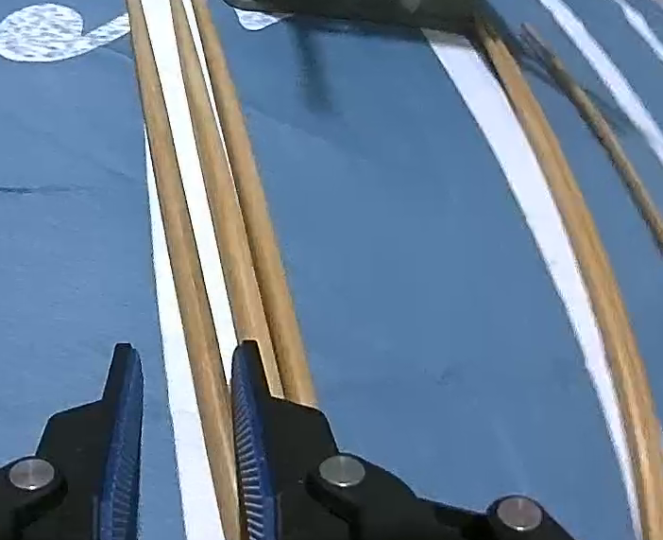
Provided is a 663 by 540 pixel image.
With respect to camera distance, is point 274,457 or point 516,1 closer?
point 274,457

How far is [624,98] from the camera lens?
1.018 ft

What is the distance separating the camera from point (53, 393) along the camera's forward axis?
118mm

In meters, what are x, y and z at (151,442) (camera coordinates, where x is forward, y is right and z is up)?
(0.122, -0.038, -0.039)

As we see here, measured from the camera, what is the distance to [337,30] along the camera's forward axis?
23.6 cm

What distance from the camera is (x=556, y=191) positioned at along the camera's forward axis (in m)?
0.22

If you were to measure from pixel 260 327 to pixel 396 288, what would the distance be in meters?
0.04

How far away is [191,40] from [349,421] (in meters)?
0.14

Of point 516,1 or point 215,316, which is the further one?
point 516,1

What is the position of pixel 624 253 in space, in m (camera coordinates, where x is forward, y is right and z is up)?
(0.222, 0.124, 0.004)

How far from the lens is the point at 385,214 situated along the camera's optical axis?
0.18m

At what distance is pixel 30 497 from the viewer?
2.48 inches

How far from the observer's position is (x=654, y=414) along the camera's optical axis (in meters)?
0.18

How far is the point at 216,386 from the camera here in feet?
0.44

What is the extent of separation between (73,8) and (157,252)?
0.12 m

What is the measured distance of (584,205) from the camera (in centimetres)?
22.0

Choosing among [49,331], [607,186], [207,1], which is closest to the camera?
[49,331]

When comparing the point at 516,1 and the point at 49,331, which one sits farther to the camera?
the point at 516,1

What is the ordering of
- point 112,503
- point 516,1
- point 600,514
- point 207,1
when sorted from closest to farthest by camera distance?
point 112,503 → point 600,514 → point 207,1 → point 516,1

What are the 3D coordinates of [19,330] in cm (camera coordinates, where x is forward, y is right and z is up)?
(12.2, -7.2, -1.6)

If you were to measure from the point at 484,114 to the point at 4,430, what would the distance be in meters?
0.21

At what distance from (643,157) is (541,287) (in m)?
0.14

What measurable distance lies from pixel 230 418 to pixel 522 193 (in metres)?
0.14
